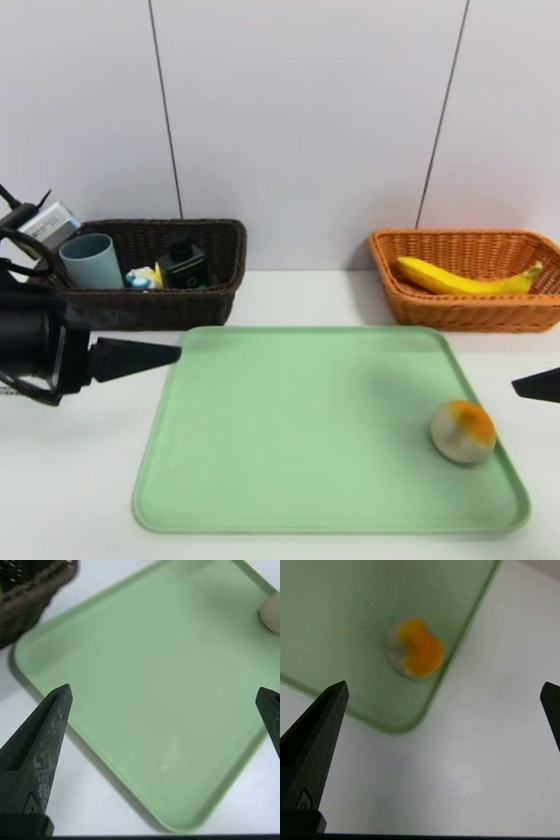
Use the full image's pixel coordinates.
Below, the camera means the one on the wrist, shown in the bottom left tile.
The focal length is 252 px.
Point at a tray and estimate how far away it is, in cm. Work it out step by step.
Pixel: (151, 676)
Edge pixels: (110, 587), (257, 746)
Size in the image = sqrt((257 - 110)^2 + (746 - 587)^2) = 217 px
Actual size: about 27.1 cm
Distance from the camera = focal length * actual size / size in the image = 252 * 27.1 / 217 = 31.5 cm
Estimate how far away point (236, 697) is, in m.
0.318
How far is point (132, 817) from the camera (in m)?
0.241
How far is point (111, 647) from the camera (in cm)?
29.9
